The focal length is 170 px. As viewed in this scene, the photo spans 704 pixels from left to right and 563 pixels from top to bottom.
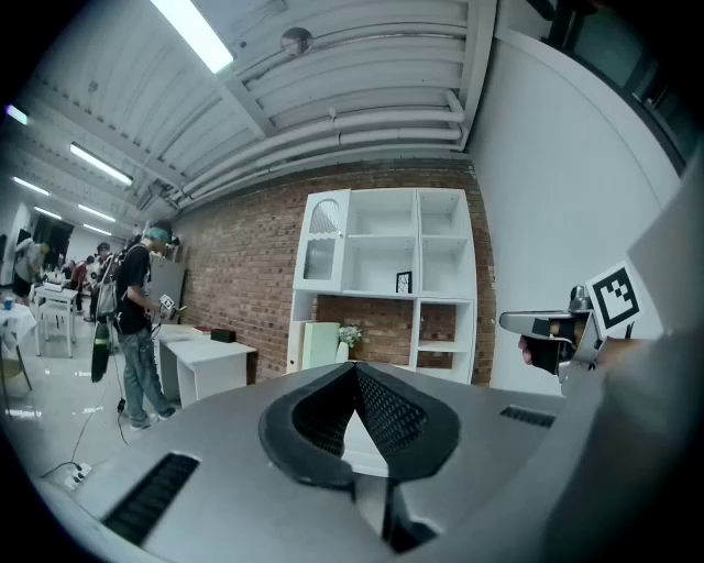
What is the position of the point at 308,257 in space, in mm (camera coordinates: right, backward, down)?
(-270, -962, -134)

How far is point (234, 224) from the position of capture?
1.626 metres

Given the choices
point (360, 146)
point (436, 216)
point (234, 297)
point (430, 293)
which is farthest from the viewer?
point (234, 297)

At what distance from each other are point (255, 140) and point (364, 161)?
4.110 feet

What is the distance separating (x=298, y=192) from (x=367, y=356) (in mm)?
1578

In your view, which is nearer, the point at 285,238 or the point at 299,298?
the point at 299,298

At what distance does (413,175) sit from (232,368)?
2.152m

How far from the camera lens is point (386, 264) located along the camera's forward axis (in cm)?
110.4

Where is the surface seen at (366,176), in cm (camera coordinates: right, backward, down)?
(11.4, -134.7, -93.1)

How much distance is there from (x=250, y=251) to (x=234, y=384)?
1208mm

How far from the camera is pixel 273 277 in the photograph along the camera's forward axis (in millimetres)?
1369

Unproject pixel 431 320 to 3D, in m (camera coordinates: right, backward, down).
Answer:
(0.516, -1.034, 0.268)

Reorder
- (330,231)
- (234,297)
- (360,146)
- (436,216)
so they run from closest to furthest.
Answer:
1. (330,231)
2. (436,216)
3. (360,146)
4. (234,297)

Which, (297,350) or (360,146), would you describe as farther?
(360,146)

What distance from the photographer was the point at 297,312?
976mm

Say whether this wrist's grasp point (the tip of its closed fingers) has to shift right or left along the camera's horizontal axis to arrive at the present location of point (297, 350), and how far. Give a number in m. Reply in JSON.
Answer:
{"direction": "left", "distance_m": 0.326}

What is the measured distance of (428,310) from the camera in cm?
105.0

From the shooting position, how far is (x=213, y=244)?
5.469 ft

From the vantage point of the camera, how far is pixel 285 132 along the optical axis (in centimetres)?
113.0

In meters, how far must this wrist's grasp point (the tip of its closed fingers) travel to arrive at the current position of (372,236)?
0.862

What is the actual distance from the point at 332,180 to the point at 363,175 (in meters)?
0.291

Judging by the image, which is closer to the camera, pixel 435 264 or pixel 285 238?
pixel 435 264

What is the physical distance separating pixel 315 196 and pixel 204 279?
1.746 metres

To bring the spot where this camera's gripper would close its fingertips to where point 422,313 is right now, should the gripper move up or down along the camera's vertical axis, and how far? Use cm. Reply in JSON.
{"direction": "down", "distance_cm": 17.1}

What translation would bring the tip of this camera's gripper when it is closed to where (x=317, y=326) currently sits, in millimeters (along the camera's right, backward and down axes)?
(-209, -772, 197)

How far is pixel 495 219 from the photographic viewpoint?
95.0 centimetres

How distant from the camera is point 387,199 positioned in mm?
1016
